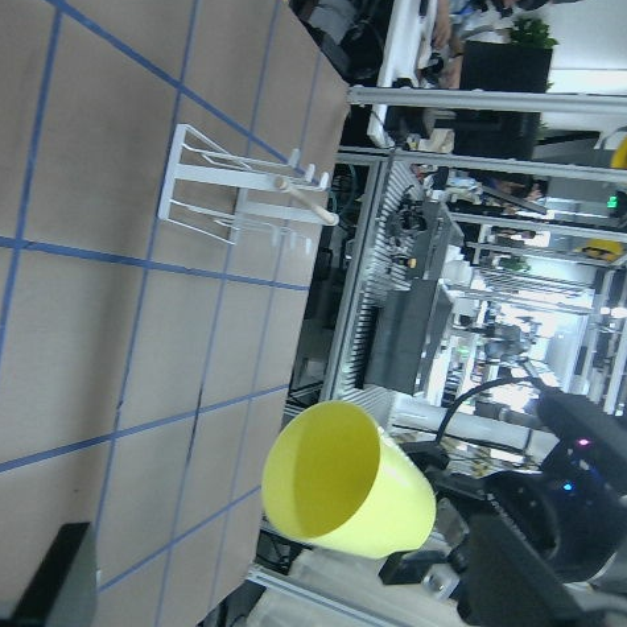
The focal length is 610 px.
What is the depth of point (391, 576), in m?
0.35
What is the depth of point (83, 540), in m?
0.14
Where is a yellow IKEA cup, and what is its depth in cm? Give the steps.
Pixel: (342, 489)
Endpoints: (282, 431), (401, 550)
Span in the image = √((401 − 282)² + (550 − 431)²) = 168 px
True span ≈ 9.1 cm
Depth = focal length × true span ÷ span in the image = 610 × 9.1 ÷ 168 = 33.0 cm
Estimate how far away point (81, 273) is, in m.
0.71
